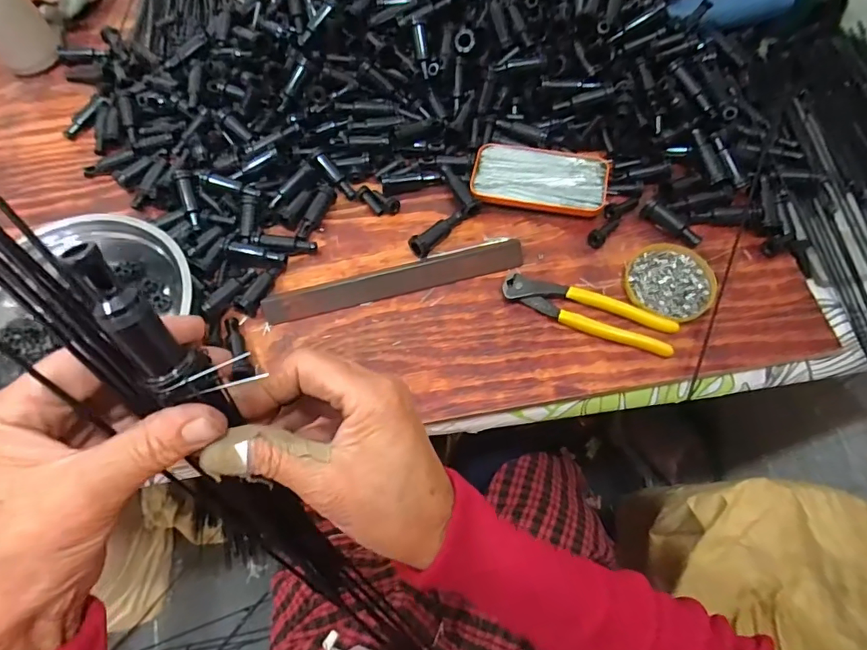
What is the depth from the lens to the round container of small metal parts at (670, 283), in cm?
49.5
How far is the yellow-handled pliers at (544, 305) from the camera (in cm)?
48.6
